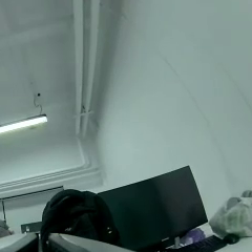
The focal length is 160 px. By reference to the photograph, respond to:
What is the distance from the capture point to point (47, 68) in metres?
2.445

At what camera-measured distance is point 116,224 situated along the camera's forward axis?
2.593 feet

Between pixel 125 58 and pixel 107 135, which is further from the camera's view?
pixel 107 135

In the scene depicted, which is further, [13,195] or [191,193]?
[13,195]

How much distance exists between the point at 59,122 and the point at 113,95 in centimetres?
180.5

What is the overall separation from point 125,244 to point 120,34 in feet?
6.431

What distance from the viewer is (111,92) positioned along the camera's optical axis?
245.4 cm

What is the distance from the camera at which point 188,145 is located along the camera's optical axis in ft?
4.275

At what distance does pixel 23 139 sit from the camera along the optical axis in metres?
3.347

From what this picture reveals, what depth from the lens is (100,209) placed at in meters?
0.602

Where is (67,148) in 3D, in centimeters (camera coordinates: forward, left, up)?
(355.9, 132.4, -50.9)

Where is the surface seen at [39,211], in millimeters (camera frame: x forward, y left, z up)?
(3114, 1973, -2111)

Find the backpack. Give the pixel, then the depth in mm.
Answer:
(71, 211), 562 mm

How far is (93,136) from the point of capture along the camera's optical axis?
382.5cm

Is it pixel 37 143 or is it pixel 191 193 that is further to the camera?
pixel 37 143

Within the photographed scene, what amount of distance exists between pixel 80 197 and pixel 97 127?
296.8 cm

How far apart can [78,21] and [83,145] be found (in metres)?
2.637

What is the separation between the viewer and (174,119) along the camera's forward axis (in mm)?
1407
